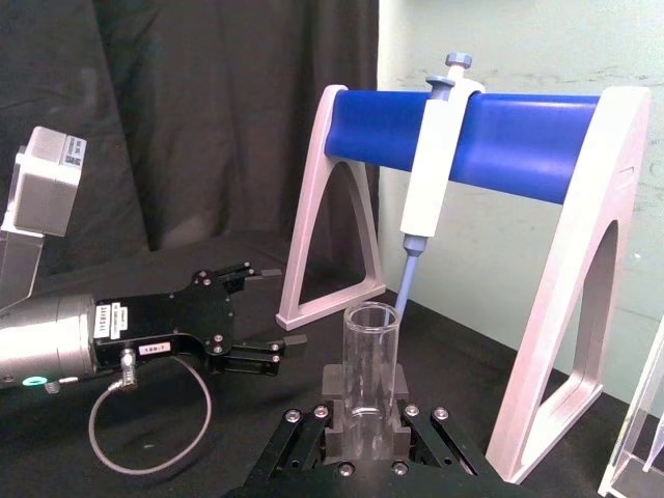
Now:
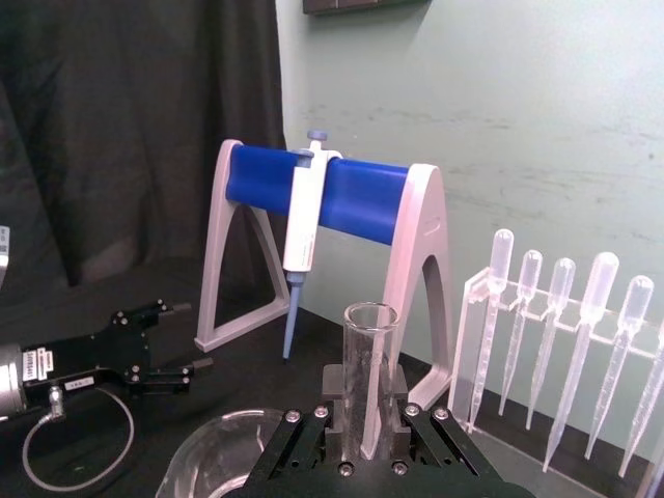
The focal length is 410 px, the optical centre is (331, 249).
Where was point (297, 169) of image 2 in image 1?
[430, 102]
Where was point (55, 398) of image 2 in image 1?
[127, 363]
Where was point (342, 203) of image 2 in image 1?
[487, 150]
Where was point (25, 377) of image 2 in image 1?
[96, 333]
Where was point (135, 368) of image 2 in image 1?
[218, 338]
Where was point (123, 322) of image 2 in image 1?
[206, 282]
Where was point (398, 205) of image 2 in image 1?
[580, 146]
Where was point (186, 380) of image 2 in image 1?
[275, 358]
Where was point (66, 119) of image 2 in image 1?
[157, 75]
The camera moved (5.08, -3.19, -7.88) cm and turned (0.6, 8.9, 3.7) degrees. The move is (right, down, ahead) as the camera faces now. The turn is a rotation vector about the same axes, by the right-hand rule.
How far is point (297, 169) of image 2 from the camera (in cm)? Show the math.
Match in image 1: (430, 102)
Lens distortion: small
Corrected for the turn = (430, 102) rotated by (-0.6, -8.9, -3.7) degrees = (355, 106)
Shift in y = 106 - 169 = -63 px
Pixels from centre = 106 - 249 = -143 px
Depth = (focal length × move down - pixels from centre × move ahead) / shift = (410 × (-3.19) - (-143) × (-7.88)) / (-63) = (-1307.9 - 1126.84) / (-63) = -2434.74 / (-63) = 38.6 cm
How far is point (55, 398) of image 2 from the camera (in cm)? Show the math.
Match in image 1: (127, 363)
Lens distortion: small
Corrected for the turn = (127, 363) rotated by (-0.6, -8.9, -3.7) degrees = (48, 395)
Shift in x = 48 - 55 = -7 px, too small to triangulate
Depth ≈ 33.1 cm
